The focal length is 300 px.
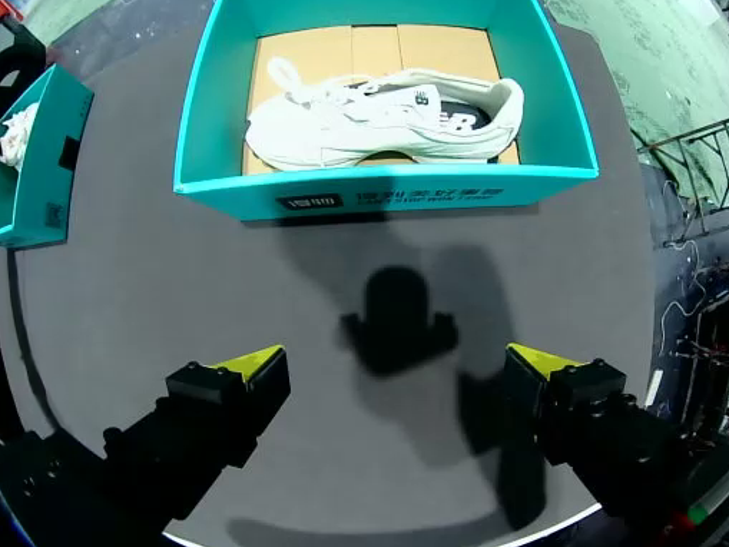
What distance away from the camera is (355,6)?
0.292 metres

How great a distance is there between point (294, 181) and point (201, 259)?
0.217m

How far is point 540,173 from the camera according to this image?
20.2cm

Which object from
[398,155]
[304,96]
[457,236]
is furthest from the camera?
[457,236]

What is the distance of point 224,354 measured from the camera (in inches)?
13.68

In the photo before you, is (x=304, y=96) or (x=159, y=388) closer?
(x=304, y=96)

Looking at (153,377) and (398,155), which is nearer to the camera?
(398,155)

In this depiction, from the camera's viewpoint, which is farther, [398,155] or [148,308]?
[148,308]

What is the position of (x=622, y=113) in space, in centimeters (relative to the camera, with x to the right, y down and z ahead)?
(45.4, -27.4, 33.5)

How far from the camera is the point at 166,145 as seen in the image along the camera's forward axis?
1.138ft

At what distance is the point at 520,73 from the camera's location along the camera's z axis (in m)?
0.280

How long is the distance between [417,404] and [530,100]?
0.392 m

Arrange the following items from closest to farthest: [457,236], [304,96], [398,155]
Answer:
1. [304,96]
2. [398,155]
3. [457,236]

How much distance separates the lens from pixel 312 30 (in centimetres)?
33.2

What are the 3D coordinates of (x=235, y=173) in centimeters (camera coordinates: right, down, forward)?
(-15.3, -11.2, 31.9)

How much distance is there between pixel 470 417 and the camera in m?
0.344

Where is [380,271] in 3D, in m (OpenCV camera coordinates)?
(0.018, -0.003, 0.343)

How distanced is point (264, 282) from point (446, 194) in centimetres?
22.5

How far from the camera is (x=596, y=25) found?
1.043m

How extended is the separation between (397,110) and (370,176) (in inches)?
2.95

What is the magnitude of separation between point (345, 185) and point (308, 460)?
0.346 meters

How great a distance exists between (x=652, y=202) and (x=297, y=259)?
1.828 m

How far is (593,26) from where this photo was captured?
41.16 inches
